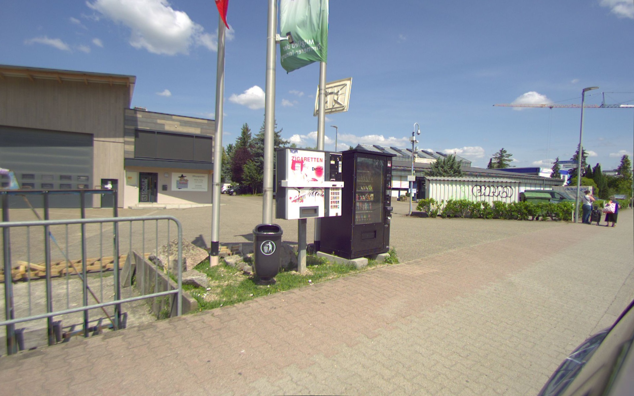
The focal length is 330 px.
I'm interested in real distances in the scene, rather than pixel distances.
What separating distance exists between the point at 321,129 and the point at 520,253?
520 centimetres

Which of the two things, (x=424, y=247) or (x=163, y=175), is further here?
(x=163, y=175)

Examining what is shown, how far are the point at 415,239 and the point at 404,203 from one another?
1953 centimetres

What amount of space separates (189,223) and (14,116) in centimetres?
1808

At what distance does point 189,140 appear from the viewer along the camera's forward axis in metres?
28.4

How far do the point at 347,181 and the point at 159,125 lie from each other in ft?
84.1

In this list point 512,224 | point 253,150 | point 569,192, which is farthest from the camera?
point 253,150

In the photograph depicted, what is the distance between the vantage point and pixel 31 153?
23281 millimetres

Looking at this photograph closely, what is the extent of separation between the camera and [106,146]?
25307mm

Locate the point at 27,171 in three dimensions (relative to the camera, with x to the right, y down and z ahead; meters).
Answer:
(-20.15, -1.57, 23.18)

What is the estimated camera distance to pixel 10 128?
22615mm

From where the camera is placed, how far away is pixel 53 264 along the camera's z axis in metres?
6.97

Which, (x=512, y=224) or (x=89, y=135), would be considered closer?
(x=512, y=224)

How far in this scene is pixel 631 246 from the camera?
8.98 m

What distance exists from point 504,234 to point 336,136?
58.4 feet

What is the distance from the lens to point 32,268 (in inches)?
269

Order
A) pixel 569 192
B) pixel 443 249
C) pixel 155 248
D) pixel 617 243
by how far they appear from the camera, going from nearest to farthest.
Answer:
1. pixel 155 248
2. pixel 443 249
3. pixel 617 243
4. pixel 569 192

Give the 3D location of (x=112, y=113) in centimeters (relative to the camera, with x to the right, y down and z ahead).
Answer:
(-1550, -602, 2540)

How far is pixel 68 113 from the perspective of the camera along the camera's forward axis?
2401cm

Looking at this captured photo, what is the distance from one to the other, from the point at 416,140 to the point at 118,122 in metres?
22.4

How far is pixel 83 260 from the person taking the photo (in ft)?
24.2

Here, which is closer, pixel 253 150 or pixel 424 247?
pixel 424 247

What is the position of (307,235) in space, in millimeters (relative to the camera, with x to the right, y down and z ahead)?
(-91, 653, 5434)
